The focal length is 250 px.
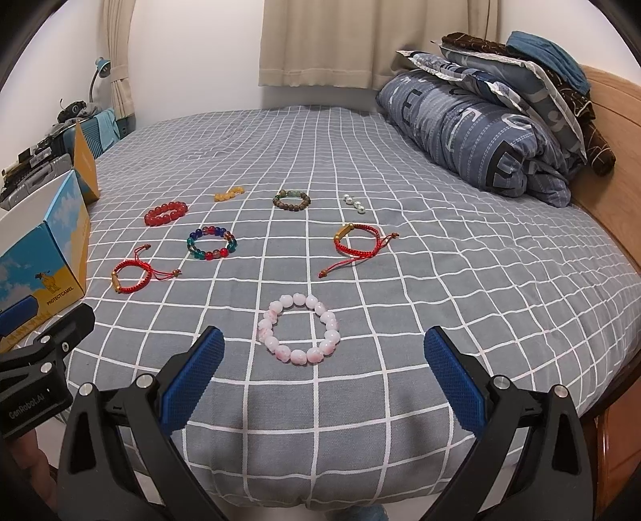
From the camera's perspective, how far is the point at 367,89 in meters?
1.030

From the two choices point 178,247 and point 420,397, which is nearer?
point 420,397

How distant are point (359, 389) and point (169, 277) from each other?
224 millimetres

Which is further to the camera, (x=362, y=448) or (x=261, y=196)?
(x=261, y=196)

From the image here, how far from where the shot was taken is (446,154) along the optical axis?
0.609 metres

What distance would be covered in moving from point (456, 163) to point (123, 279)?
29.53 inches

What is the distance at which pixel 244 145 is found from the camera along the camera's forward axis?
716mm

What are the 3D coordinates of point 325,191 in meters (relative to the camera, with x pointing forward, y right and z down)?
(0.417, -0.004, -0.120)

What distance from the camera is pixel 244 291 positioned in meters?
0.229

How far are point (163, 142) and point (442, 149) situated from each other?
3.559 feet

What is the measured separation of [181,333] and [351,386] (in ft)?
0.480

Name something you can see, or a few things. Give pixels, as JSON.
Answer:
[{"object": "pink bead bracelet", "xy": [298, 329]}, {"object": "brown-green bead bracelet", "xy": [291, 199]}]

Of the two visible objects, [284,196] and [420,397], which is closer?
[420,397]

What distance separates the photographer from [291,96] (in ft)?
3.433

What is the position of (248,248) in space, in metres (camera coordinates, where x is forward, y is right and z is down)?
(0.281, -0.092, -0.014)

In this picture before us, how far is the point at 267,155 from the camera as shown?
62.7 centimetres

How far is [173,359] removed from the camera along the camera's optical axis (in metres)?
0.075

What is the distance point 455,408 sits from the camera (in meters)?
0.072
